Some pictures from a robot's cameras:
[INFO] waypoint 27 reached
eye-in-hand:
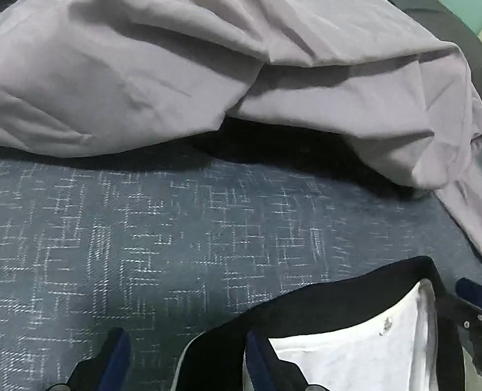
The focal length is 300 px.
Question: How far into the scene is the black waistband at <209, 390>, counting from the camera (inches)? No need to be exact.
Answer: Close to 4 inches.

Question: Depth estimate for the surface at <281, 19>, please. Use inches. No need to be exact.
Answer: Close to 6 inches.

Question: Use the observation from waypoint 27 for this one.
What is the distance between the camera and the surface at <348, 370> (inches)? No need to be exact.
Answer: The camera is 6 inches from the surface at <348, 370>.

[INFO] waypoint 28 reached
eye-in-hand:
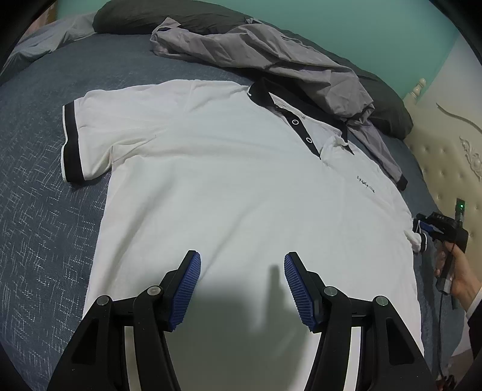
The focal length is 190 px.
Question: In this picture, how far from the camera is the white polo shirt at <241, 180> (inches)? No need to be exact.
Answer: The white polo shirt at <241, 180> sits about 7 inches away.

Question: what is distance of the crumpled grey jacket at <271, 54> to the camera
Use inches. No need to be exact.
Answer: Close to 13 inches.

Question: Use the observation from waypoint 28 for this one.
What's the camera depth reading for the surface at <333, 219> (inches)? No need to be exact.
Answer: Somewhere near 8 inches.

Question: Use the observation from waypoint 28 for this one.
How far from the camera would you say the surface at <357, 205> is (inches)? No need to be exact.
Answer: That's 9 inches.

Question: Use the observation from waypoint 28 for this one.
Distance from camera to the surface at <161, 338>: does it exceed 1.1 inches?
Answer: Yes

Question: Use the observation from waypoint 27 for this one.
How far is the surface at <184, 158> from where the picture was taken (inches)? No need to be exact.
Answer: I'd say 8 inches.

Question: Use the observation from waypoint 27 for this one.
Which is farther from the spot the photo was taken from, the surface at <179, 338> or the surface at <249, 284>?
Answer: I think the surface at <249, 284>.

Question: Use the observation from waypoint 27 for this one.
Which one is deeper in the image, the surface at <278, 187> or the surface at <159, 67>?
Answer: The surface at <278, 187>.

